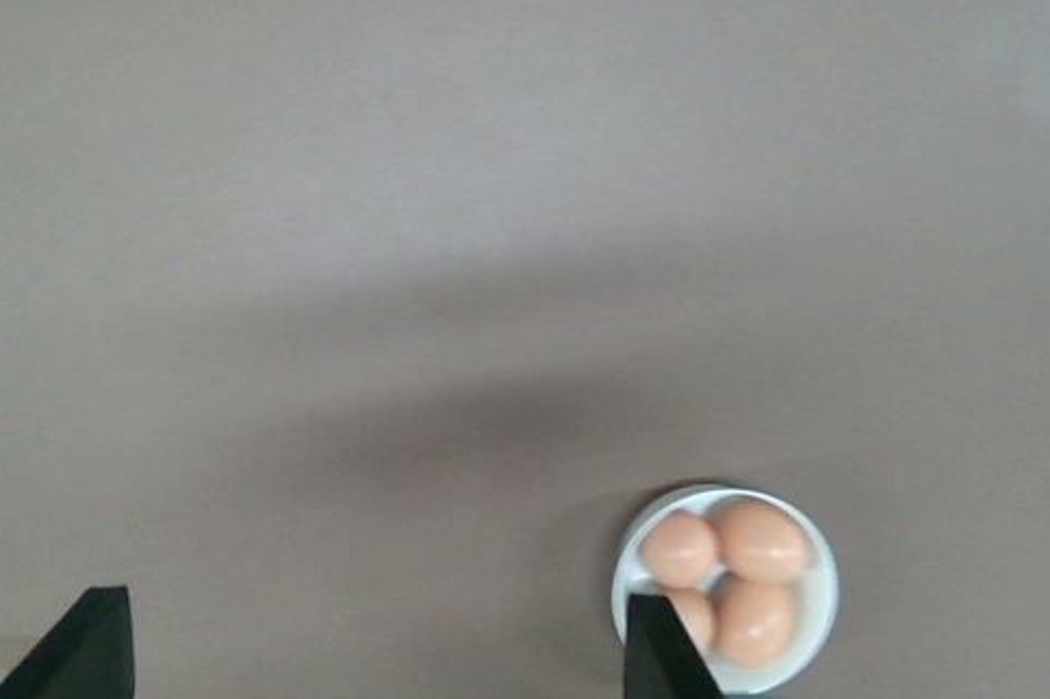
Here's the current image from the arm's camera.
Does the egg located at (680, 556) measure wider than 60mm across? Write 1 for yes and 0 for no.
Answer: 0
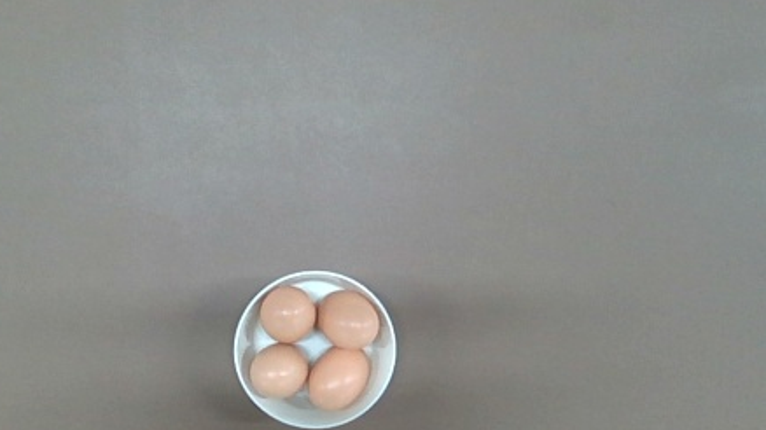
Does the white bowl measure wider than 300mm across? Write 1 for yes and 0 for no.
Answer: 0
